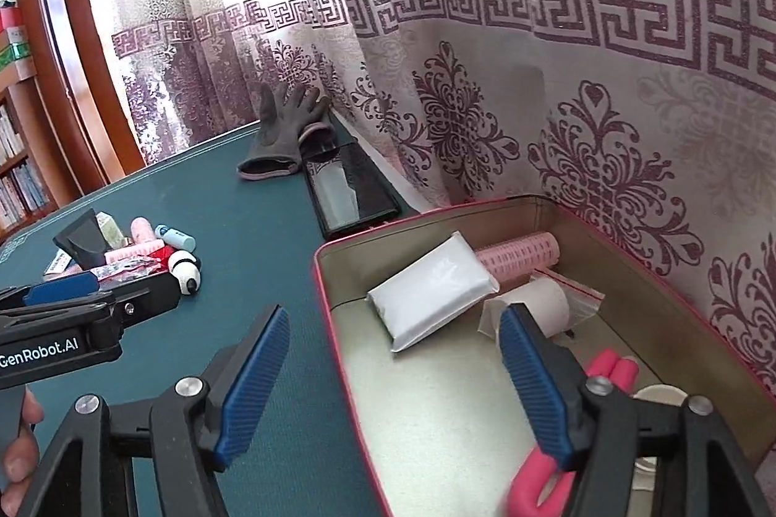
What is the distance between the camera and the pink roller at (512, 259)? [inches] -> Looks like 10.2 in.
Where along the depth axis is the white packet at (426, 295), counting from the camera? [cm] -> Around 23.4 cm.
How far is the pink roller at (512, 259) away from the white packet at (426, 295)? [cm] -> Somewhere around 7.1 cm.
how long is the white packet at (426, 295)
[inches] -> Estimated 2.8 in.
